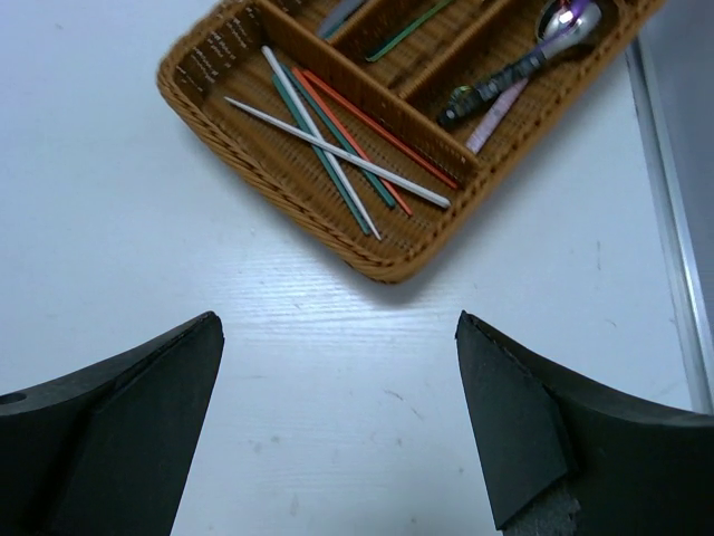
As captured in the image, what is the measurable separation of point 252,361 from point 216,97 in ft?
0.848

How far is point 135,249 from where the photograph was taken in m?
0.402

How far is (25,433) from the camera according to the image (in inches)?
2.41

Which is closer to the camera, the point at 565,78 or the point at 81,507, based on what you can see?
the point at 81,507

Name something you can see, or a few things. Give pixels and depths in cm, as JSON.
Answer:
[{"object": "chopsticks", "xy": [333, 149], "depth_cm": 38.9}, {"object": "wicker tray", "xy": [249, 168], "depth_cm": 35.2}, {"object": "purple spoon", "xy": [563, 22], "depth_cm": 39.4}]

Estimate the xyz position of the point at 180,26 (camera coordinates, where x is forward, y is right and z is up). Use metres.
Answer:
(0.464, -0.190, 0.266)

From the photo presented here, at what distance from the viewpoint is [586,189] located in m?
0.385

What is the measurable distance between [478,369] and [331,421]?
25.0 cm

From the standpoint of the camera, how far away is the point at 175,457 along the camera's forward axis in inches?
4.39

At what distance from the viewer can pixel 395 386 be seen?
35.5cm

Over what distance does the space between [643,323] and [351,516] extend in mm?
279

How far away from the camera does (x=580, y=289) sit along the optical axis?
364mm

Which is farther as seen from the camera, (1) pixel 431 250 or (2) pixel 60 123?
(2) pixel 60 123

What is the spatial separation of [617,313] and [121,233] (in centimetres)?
44.5

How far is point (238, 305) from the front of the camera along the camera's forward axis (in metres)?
0.382

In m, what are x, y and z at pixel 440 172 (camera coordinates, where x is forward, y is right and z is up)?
(0.385, 0.073, 0.090)

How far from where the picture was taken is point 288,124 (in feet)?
1.353

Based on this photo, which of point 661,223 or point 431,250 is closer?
point 431,250
